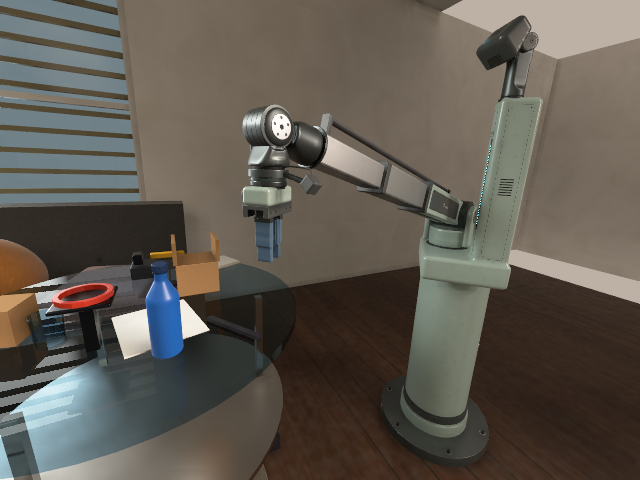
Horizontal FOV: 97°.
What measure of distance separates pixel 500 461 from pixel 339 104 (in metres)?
2.622

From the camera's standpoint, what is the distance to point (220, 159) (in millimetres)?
2223

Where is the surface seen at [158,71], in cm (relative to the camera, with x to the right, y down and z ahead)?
(-108.9, -113.6, 191.4)

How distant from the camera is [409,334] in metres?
2.076

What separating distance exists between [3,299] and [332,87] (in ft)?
8.207

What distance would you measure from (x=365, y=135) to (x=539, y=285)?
249.4cm

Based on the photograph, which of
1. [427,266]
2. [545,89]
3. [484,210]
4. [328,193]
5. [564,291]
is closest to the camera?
[484,210]

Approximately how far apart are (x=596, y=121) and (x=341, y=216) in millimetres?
3556

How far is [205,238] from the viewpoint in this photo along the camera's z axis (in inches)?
91.10

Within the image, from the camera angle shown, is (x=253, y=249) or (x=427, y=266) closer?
(x=427, y=266)

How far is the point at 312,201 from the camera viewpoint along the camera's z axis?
2.678 m

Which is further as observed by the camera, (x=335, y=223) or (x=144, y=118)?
(x=335, y=223)

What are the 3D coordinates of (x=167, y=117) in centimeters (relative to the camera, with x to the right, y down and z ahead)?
(-107.4, -86.3, 199.9)

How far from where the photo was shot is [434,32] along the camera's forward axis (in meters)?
2.849

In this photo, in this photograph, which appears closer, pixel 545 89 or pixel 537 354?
pixel 537 354

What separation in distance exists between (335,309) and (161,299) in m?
1.911

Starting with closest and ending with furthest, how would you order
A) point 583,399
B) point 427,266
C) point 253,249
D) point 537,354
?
point 427,266, point 583,399, point 537,354, point 253,249

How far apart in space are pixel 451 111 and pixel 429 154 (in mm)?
544

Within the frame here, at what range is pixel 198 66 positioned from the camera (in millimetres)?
2011

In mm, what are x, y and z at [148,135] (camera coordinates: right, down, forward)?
(-1193, -727, 1974)

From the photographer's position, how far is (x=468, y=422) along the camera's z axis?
1311 mm

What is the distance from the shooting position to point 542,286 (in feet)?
10.086

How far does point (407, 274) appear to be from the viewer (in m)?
3.266
